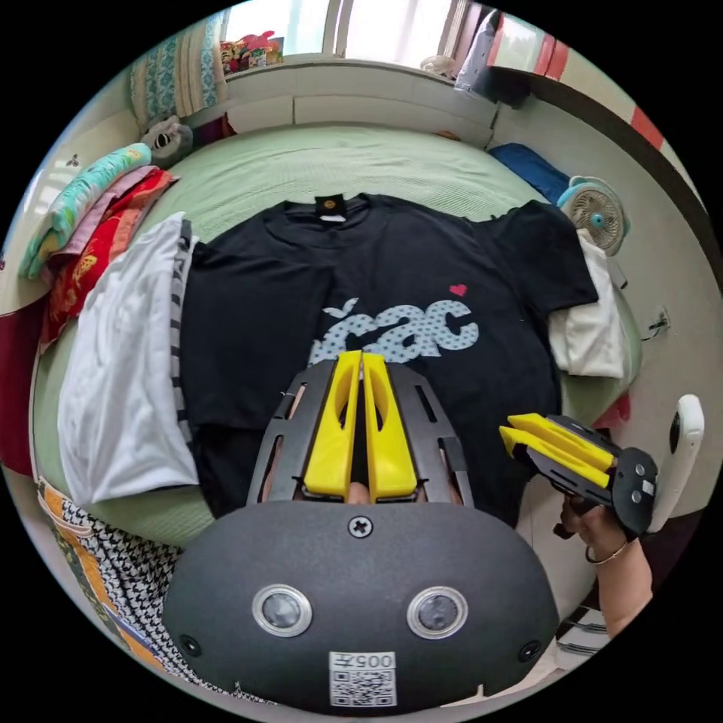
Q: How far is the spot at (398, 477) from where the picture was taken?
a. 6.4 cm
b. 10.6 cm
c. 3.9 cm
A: a
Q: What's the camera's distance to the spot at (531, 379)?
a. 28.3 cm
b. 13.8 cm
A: a
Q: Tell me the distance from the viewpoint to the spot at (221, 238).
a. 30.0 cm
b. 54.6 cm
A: a
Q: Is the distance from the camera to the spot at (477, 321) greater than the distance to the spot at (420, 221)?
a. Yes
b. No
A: b
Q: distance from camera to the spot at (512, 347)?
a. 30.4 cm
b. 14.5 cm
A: a
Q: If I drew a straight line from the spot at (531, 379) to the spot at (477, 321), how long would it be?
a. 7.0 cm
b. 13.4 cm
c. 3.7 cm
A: b
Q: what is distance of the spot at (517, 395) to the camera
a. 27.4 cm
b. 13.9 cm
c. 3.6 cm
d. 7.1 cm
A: a
